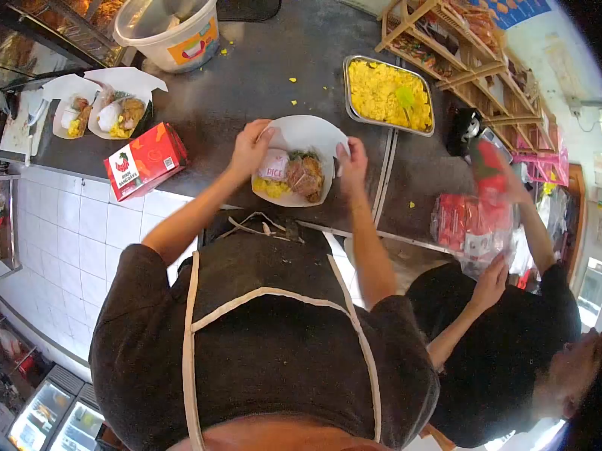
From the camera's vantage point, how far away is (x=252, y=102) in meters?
0.529

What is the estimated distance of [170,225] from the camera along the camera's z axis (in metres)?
0.329

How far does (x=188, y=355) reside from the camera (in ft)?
0.480

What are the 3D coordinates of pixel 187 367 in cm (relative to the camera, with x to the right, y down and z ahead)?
(-8.5, 11.1, 13.8)

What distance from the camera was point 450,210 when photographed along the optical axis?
638 mm

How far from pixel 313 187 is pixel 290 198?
0.064 metres

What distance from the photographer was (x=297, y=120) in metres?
0.492

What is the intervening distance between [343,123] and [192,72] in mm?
451

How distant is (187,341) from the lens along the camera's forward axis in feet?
0.514

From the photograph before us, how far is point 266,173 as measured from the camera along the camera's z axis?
526mm

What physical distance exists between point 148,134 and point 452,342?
0.854m

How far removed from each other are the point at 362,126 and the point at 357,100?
82 millimetres

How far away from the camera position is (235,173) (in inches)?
15.85

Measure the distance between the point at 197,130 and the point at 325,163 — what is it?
0.335m

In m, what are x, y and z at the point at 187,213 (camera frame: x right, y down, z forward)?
(-0.188, -0.020, 0.349)

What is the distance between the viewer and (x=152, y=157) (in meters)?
0.391

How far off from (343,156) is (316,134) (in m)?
0.102

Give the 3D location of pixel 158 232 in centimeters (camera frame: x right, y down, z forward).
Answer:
(-22.5, 1.2, 31.6)
